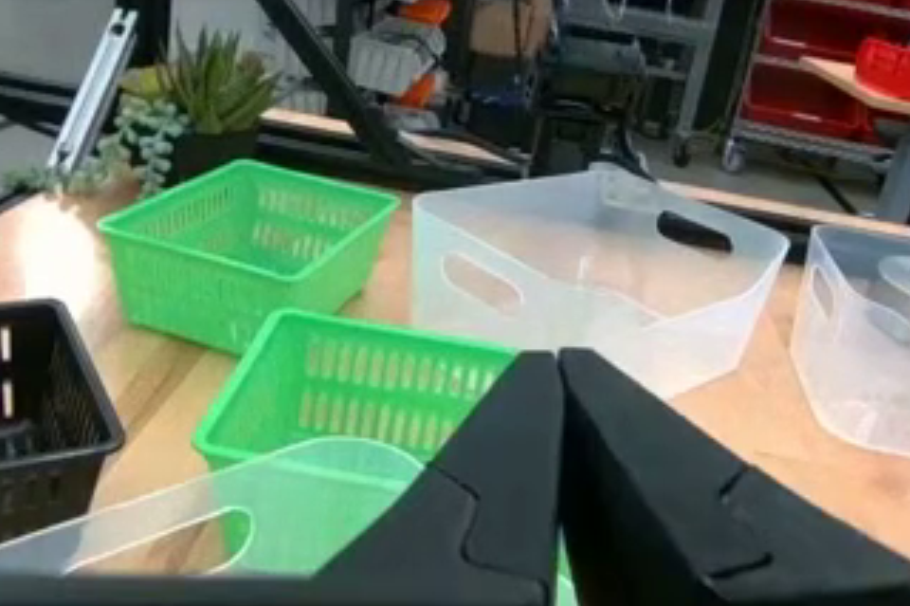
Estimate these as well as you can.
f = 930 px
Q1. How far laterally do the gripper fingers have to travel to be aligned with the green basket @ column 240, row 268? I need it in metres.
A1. 0.115 metres to the left.

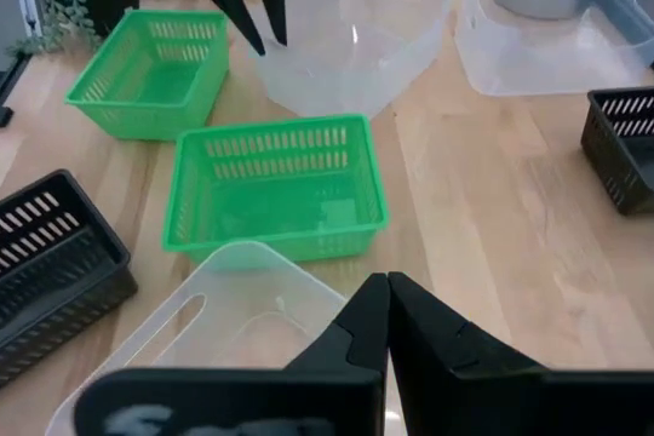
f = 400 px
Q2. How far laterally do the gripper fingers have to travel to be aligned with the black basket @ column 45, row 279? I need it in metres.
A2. 0.244 metres to the left.

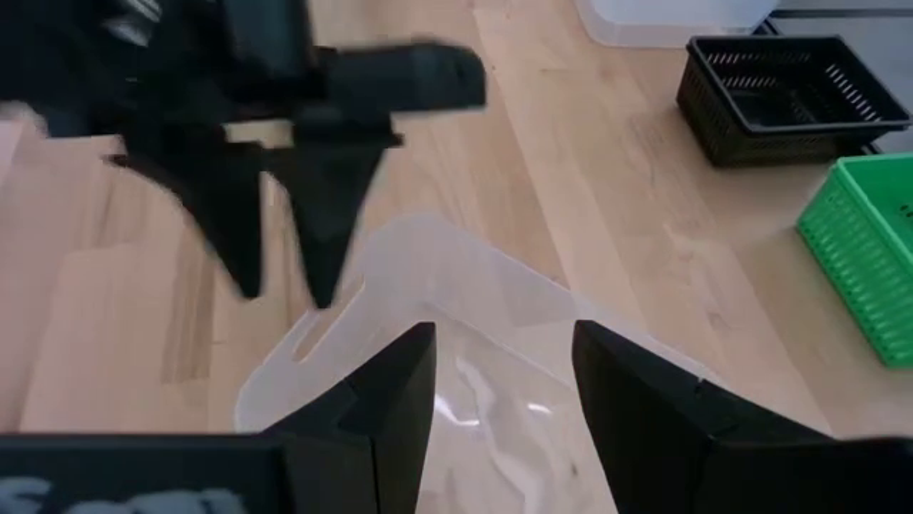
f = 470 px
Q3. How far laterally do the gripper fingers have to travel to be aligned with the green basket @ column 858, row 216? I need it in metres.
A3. 0.260 metres to the right.

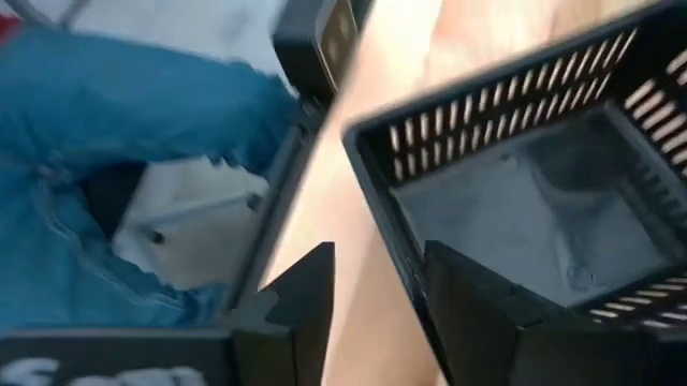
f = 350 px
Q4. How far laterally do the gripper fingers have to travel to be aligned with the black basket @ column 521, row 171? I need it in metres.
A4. 0.082 metres to the right.

